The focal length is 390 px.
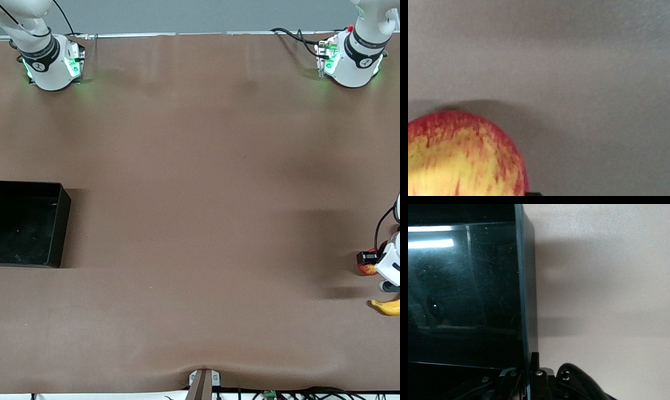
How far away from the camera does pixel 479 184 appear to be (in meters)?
0.133

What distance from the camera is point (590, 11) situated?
0.622 feet

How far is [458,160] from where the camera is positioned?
0.445 ft

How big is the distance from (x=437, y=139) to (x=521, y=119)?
0.198ft

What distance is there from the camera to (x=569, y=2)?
0.187 m

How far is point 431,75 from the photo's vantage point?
187 millimetres

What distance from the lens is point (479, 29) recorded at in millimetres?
185

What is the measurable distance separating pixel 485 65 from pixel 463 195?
76mm

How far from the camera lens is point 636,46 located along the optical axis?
0.645ft

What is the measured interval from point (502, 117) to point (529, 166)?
0.097ft

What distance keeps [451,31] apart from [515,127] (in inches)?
2.25

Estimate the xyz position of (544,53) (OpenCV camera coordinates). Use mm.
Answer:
(2, -22, 192)

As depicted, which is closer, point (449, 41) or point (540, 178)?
point (449, 41)

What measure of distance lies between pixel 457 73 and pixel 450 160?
0.063 metres

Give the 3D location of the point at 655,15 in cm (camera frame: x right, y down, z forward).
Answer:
(5.3, -3.9, 19.4)

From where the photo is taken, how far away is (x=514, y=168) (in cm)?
14.8

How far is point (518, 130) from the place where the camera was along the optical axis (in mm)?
199

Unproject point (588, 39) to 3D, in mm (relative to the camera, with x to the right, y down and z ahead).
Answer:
(23, -28, 193)

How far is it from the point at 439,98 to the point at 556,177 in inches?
2.82
